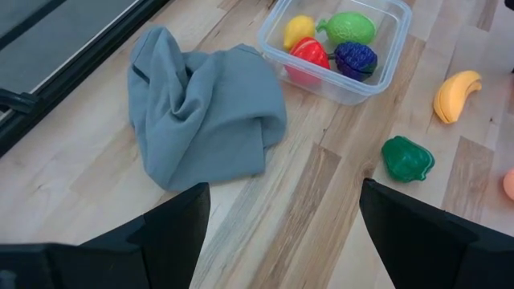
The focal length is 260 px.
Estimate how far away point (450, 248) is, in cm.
6.1
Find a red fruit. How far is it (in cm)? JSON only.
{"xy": [307, 50], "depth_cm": 33.3}
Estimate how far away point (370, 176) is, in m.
0.326
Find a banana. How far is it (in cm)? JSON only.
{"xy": [463, 83], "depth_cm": 35.2}
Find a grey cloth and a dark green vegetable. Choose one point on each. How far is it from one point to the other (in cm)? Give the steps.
Grey cloth: pixel (207, 107), depth ≈ 28.6 cm
Dark green vegetable: pixel (409, 160), depth ≈ 29.5 cm
Difference across the image ≈ 23.6 cm
Depth difference = 29.5 − 28.6 = 0.9 cm
Distance = √(difference across the image² + depth difference²) = √(23.6² + 0.9²) = 23.6 cm
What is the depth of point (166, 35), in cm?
30.9
